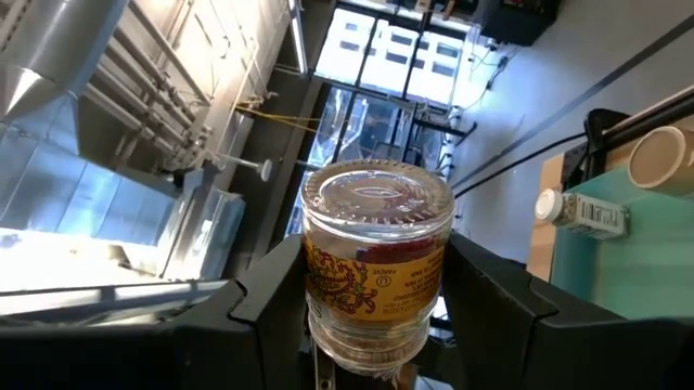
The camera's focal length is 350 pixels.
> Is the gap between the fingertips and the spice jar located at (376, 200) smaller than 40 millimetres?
yes
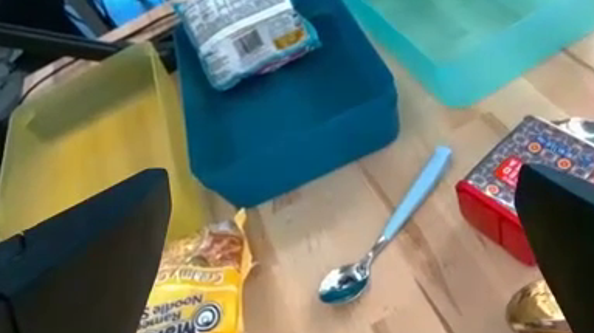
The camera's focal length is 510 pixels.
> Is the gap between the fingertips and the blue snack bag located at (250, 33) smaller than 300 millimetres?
no
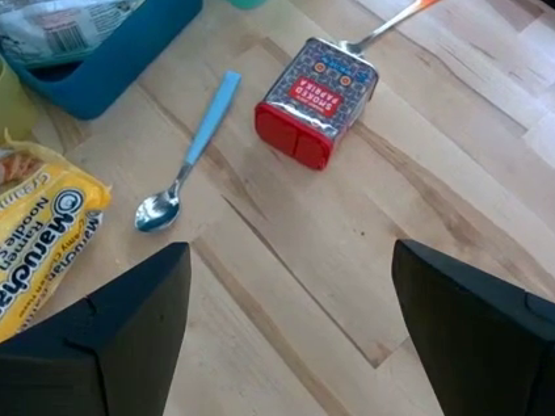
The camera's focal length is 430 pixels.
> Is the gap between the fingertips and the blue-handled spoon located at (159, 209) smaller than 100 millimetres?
no
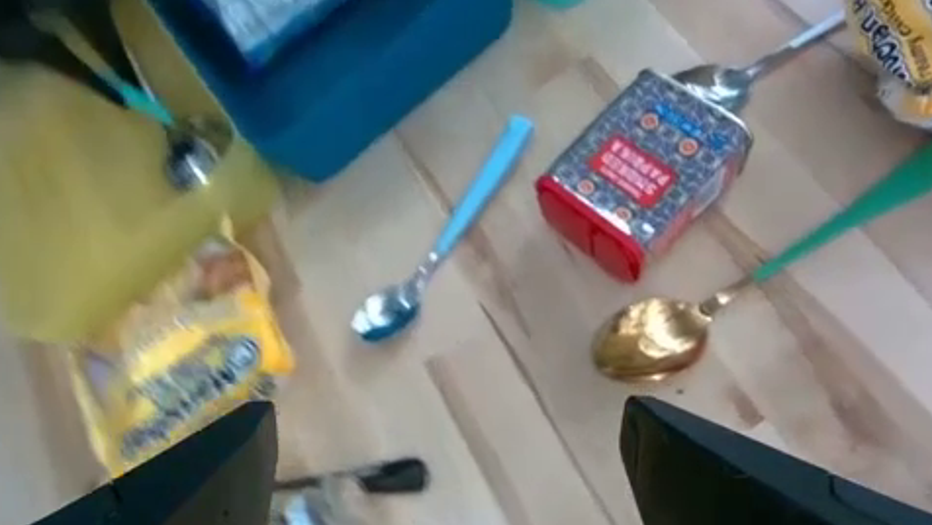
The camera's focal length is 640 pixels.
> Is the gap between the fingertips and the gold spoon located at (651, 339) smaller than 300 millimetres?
yes
